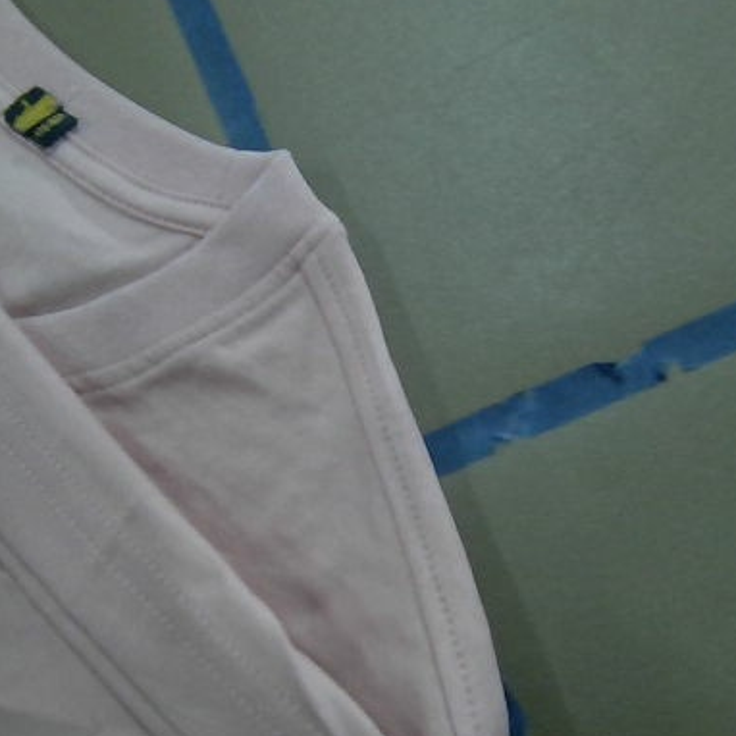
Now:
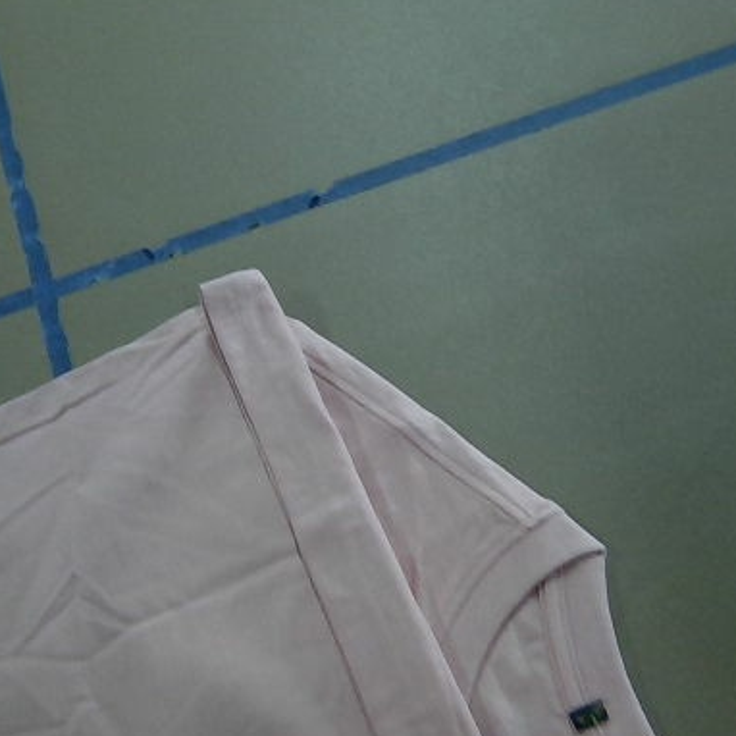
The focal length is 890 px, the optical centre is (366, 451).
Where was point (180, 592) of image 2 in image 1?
out of view
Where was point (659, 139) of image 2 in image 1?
out of view
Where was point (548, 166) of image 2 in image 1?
out of view
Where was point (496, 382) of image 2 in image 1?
out of view
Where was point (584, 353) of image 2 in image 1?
out of view
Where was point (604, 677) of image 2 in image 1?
out of view
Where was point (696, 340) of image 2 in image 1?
out of view
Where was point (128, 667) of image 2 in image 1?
out of view
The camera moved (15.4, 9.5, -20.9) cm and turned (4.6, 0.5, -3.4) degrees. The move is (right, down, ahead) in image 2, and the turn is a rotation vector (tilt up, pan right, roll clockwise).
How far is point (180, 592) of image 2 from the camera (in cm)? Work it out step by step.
Same point in image 1: out of view, so can't triangulate
Depth: about 34.2 cm
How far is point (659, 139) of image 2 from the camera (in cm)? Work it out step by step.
Same point in image 1: out of view, so can't triangulate
Depth: about 39.2 cm
